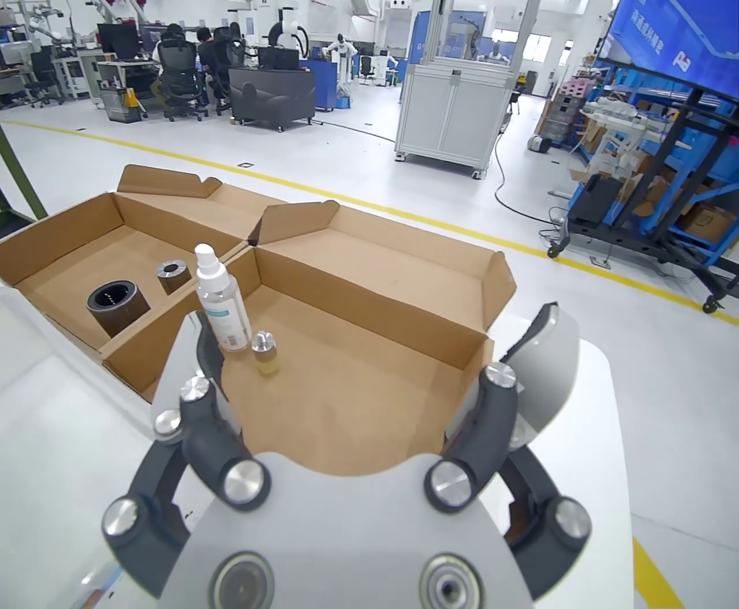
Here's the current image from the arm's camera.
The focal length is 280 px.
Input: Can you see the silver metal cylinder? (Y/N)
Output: Y
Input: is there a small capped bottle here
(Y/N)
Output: Y
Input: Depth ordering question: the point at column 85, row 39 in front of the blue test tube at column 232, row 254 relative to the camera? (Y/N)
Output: not in view
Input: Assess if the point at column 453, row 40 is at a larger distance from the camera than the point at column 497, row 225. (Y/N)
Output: Y
